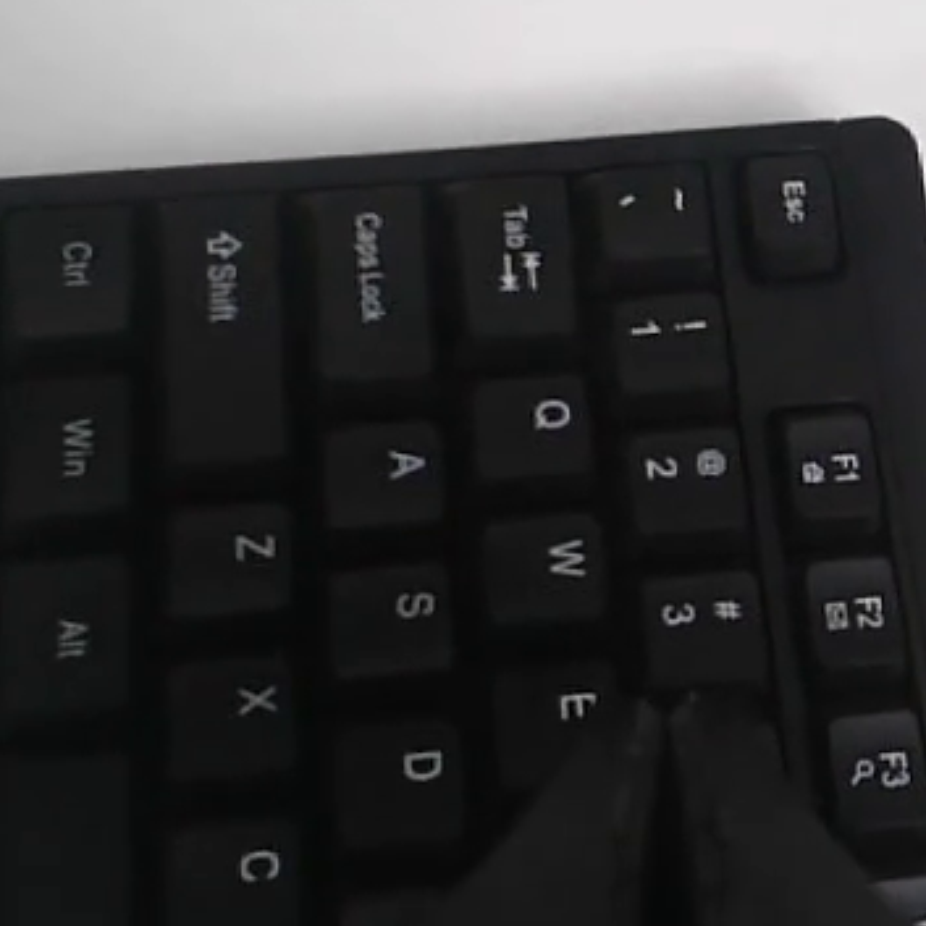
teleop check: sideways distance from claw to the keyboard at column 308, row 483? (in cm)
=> Best guess: 4.3 centimetres left.
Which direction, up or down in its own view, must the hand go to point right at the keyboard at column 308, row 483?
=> Move up in the image.
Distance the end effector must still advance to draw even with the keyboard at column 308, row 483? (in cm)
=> That'd be 5.1 centimetres.
